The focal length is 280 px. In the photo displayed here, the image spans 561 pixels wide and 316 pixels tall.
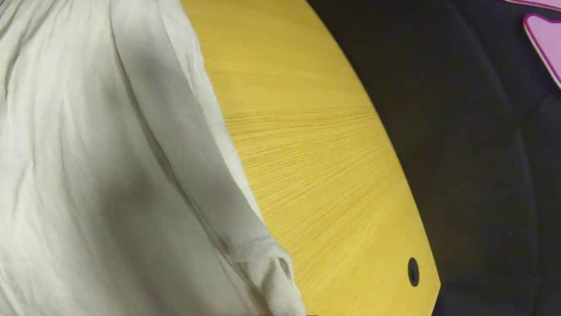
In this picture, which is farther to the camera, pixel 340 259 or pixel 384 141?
pixel 384 141

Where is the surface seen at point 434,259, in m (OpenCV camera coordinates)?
(0.339, 0.241, 0.489)

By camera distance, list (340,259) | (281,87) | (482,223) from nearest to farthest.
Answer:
(340,259) < (281,87) < (482,223)

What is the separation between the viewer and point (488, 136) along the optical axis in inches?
13.61

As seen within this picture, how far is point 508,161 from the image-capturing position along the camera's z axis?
327 mm

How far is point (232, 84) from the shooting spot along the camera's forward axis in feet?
0.845

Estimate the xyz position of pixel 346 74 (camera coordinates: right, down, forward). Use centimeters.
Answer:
(12.0, -18.3, 48.4)

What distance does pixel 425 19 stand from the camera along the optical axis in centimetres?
35.3

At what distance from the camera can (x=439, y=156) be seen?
429 millimetres

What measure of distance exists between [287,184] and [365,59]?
0.374 m

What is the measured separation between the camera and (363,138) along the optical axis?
41.2 cm

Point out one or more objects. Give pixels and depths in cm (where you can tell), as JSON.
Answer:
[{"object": "trousers", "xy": [76, 178]}, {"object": "wooden table", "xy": [314, 144], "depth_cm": 30.7}]

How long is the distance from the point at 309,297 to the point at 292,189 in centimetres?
11.2

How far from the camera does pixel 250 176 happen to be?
223mm

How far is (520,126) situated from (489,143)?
0.067 meters

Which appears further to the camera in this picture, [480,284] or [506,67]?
[480,284]

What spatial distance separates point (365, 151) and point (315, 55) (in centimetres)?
19.9

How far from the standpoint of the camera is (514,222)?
335 millimetres
